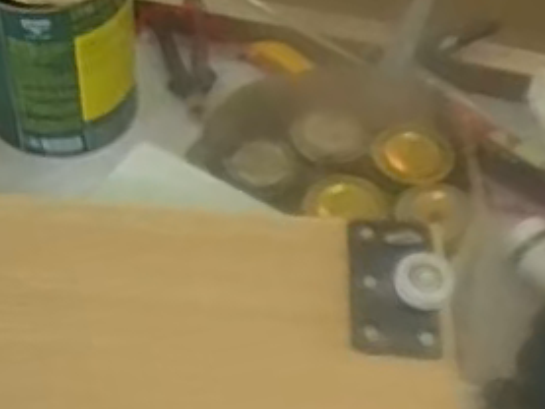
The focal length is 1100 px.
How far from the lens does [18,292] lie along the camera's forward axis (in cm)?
56.0

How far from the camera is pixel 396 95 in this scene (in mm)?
1068

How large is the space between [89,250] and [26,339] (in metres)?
0.060

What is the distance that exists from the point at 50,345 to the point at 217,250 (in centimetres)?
10.2

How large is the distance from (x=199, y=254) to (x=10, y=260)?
0.100 metres

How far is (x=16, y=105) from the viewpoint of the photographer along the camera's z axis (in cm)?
105.0

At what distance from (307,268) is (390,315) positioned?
48 millimetres

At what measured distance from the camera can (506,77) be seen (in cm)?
115.9

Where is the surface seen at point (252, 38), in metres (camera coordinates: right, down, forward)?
(-0.023, -0.180, 1.198)

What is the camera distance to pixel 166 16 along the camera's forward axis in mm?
1194

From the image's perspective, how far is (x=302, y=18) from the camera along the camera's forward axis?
121.2 centimetres

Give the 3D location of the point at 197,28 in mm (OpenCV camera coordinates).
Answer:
(-82, -191, 1192)

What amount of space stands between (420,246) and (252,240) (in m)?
0.090

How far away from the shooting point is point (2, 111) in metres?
1.067

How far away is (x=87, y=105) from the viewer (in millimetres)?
1056

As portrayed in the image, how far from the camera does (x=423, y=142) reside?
3.329ft

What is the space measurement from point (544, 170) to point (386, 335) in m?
0.519

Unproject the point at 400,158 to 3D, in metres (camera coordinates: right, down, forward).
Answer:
(0.110, -0.041, 0.999)
